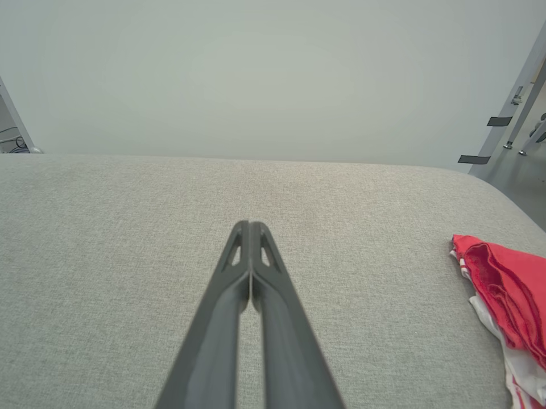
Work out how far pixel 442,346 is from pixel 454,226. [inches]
about 6.8 inches
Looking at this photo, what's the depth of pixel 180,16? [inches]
about 20.7 inches
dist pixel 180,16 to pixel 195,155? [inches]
about 12.3 inches
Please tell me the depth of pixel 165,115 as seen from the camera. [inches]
about 25.9 inches
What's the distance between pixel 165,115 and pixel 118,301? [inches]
about 20.9 inches
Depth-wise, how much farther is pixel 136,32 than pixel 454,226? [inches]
about 7.1 inches
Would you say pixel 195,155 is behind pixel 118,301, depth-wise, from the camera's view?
yes
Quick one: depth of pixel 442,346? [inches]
about 9.5 inches
